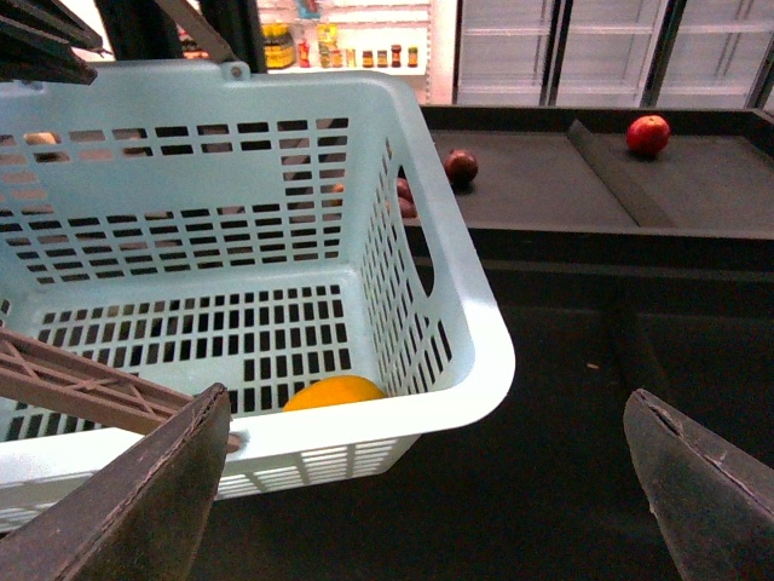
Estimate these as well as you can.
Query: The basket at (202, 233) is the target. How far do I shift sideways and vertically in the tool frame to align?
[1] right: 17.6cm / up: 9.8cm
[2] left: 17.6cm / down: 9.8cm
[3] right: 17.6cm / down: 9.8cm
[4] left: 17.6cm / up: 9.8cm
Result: [2]
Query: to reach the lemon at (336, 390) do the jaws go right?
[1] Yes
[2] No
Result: [2]
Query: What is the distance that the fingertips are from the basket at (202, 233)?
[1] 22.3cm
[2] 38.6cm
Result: [2]
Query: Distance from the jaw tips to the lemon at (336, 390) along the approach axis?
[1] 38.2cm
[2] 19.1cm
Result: [2]
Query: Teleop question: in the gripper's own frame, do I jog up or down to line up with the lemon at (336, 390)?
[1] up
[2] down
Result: [2]
